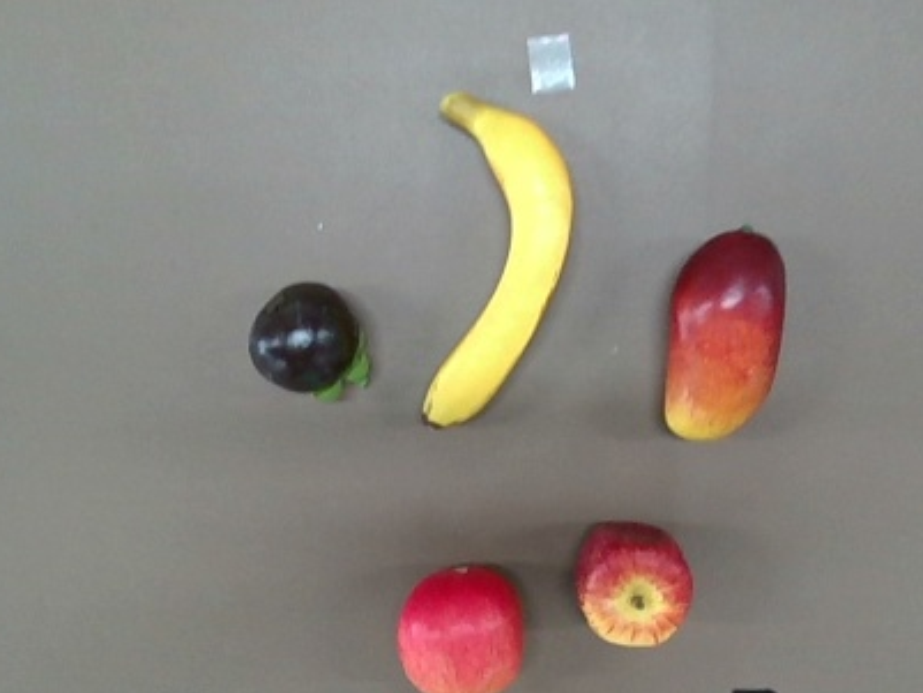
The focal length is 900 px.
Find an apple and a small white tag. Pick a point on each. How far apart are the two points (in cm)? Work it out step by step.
Apple: pixel (631, 574), depth ≈ 49.8 cm
Small white tag: pixel (551, 54), depth ≈ 50.7 cm
Offset across the image ≈ 29.7 cm
Depth offset = 50.7 - 49.8 = 0.9 cm
Total distance = sqrt(offset across the image^2 + depth offset^2) = sqrt(29.7^2 + 0.9^2) = 29.7 cm
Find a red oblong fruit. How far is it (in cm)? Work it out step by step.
Position in the image: (730, 295)
Opposite edges: (718, 438), (732, 231)
Size in the image = sqrt((732 - 718)^2 + (438 - 231)^2) = 207 px
Actual size ≈ 11.5 cm
Depth = focal length * actual size / size in the image = 900 * 11.5 / 207 = 50.0 cm
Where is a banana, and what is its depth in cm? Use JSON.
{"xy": [525, 160], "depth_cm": 48.6}
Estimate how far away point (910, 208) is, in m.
0.522
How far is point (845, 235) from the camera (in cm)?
52.5
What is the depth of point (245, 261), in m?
0.528
